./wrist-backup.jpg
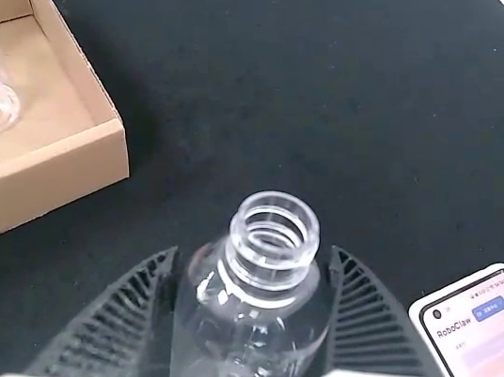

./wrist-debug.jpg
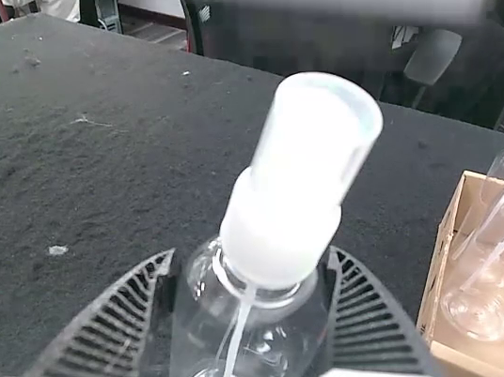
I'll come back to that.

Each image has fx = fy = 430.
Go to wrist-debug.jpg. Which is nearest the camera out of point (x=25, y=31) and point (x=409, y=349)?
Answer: point (x=409, y=349)
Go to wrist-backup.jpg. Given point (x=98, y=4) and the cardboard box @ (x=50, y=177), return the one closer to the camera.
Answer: cardboard box @ (x=50, y=177)
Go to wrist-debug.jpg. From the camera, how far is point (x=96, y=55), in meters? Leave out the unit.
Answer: 0.54
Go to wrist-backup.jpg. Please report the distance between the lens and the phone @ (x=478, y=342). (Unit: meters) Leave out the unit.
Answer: 0.24
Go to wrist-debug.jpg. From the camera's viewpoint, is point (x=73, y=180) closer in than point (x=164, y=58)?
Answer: yes
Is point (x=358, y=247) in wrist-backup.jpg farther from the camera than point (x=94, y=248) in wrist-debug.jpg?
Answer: no
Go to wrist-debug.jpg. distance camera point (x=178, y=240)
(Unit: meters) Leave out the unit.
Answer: 0.30
